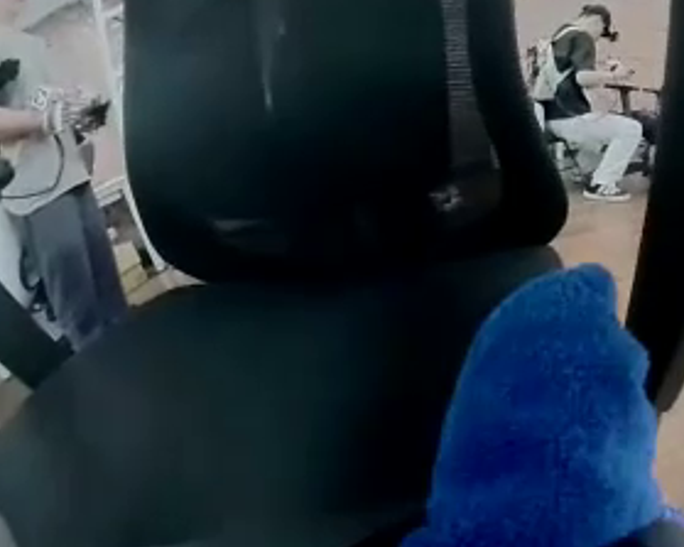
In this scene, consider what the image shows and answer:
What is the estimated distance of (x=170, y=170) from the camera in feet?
1.363

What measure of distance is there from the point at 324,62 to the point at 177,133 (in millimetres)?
168

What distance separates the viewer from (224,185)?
413 millimetres

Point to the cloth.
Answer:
(538, 445)

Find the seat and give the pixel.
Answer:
(204, 408)

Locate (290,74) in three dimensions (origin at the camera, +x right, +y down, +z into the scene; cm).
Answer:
(-5.4, -17.3, 33.4)

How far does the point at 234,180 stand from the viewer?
406 millimetres

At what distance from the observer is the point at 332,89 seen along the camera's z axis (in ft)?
1.081

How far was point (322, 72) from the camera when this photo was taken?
0.325 m

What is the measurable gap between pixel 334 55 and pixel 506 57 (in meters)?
0.144

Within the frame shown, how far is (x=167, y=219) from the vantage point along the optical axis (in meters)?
0.455

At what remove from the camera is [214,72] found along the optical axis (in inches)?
13.99

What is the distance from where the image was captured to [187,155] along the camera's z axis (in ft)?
1.318

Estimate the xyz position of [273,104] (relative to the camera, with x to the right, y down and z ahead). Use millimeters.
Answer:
(-69, -152, 352)
